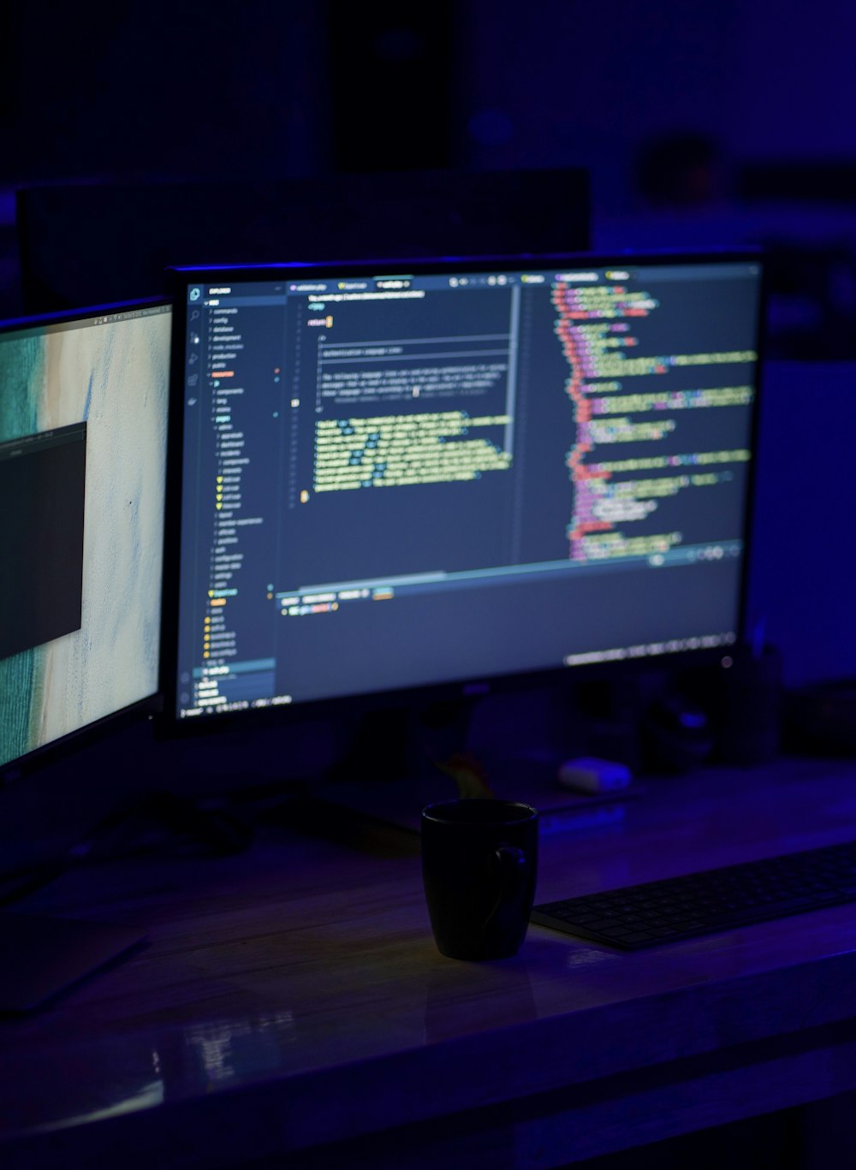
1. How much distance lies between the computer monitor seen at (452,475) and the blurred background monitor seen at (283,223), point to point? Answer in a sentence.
The 3D distance between the computer monitor seen at (452,475) and the blurred background monitor seen at (283,223) comes to 0.26 meters.
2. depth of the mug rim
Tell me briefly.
The depth of the mug rim is 1.92 meters.
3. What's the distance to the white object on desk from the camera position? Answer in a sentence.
Measured from the camera, the white object on desk is 2.21 meters away.
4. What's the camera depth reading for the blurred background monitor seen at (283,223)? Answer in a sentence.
The z-distance from the camera to the blurred background monitor seen at (283,223) is 2.19 meters.
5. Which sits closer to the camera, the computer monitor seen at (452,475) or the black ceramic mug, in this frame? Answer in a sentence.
The computer monitor seen at (452,475) and the black ceramic mug differ in depth, and the closer of them is the black ceramic mug.
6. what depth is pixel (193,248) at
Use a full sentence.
The distance from the camera to pixel (193,248) comes out to 2.14 meters.
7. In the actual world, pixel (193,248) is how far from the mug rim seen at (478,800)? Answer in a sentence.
The distance from pixel (193,248) to the mug rim seen at (478,800) is 0.54 meters.
